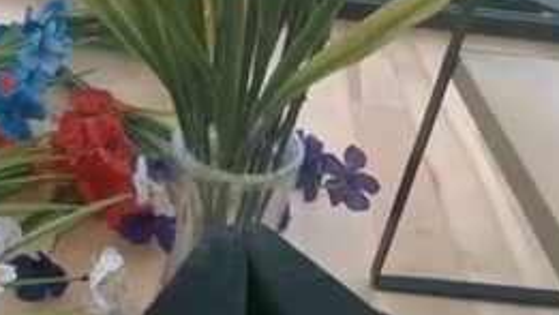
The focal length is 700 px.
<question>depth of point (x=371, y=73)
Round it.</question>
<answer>Roughly 24 in</answer>
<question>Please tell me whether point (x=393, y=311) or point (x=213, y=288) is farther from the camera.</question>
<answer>Point (x=393, y=311)</answer>
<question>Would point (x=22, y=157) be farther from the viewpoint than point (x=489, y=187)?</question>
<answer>No</answer>
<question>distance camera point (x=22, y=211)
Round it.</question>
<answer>Roughly 15 in</answer>
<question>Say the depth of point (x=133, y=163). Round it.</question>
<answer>Roughly 15 in</answer>
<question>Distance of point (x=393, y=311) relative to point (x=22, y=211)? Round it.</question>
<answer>Roughly 8 in</answer>
